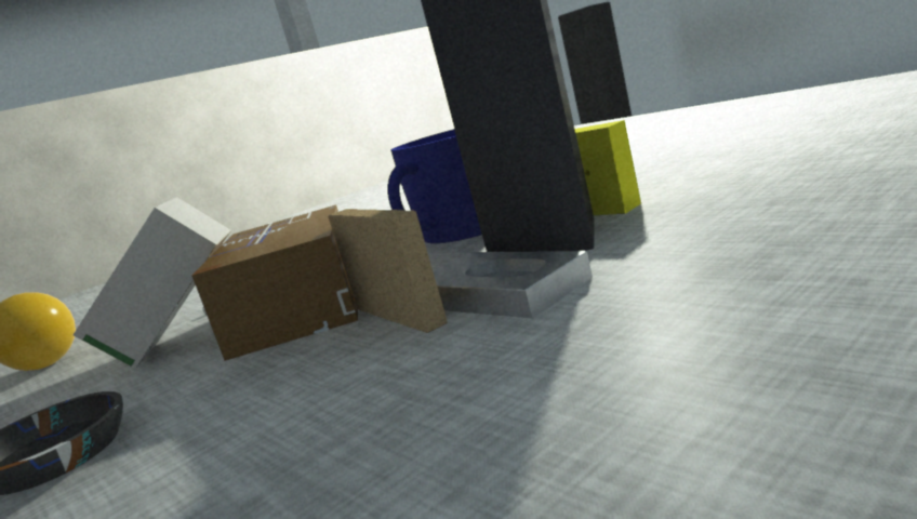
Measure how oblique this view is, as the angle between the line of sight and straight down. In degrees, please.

76°

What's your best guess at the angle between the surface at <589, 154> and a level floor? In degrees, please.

90°

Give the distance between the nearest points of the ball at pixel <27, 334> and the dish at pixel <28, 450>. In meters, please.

0.142 meters

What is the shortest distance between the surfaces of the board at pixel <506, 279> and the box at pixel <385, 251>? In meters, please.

0.006 meters

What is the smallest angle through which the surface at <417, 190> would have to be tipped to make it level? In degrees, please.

87°

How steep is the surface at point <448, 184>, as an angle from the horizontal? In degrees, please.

87°

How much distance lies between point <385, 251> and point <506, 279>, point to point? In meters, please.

0.065 meters

